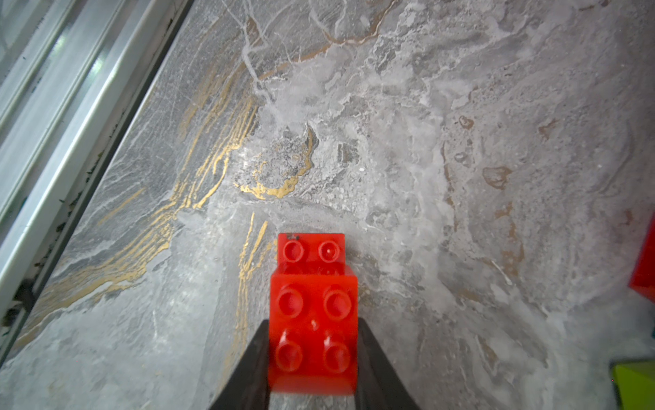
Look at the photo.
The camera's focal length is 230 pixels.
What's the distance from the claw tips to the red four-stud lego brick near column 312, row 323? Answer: It measures 19 millimeters.
